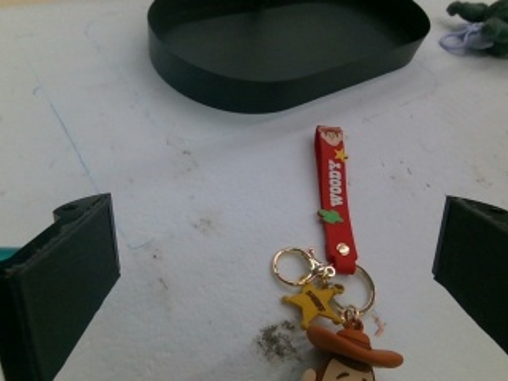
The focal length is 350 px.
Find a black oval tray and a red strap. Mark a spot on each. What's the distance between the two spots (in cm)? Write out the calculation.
Black oval tray: at (254, 56), depth ≈ 30.8 cm
Red strap: at (330, 154), depth ≈ 23.2 cm
Gap across the image ≈ 10.7 cm
Depth gap = 30.8 − 23.2 = 7.6 cm
Straight-line distance = √(gap across the image² + depth gap²) = √(10.7² + 7.6²) = 13.1 cm
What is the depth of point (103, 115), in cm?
23.6
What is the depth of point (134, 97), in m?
0.252
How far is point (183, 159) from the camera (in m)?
0.225
